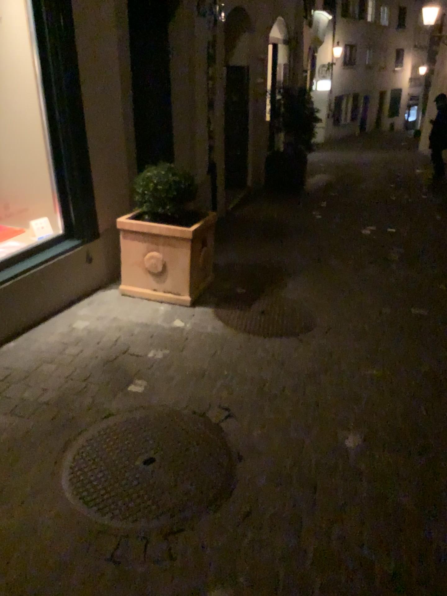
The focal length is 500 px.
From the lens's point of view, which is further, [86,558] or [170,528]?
[170,528]

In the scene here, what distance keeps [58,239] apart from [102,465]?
6.30 ft

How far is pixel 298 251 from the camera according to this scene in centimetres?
481

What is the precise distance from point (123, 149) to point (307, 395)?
2539mm

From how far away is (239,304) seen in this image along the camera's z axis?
11.6 ft

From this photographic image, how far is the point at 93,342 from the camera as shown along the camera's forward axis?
115 inches

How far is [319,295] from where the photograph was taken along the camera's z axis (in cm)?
377

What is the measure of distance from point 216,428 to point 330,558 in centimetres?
78

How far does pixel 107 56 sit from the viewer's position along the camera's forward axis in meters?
3.55

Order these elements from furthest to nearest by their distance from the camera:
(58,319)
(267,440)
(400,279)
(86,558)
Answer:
1. (400,279)
2. (58,319)
3. (267,440)
4. (86,558)

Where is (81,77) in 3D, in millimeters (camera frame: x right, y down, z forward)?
(-931, -1417, 3297)

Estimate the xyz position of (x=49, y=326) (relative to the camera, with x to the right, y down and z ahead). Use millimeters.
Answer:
(-1079, 214, 3104)

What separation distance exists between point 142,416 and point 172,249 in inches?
54.7

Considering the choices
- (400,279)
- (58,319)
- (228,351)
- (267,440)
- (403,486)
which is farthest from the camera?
(400,279)

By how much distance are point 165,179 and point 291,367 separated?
1541mm

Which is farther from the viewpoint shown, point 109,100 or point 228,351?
point 109,100

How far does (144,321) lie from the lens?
10.5 feet

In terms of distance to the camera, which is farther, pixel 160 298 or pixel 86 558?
pixel 160 298

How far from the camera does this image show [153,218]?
338cm

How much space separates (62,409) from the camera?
232 cm

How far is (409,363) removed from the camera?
2.83 metres

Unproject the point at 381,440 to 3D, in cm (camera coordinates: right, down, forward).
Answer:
(69, 65, 218)

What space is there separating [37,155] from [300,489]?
2886 millimetres
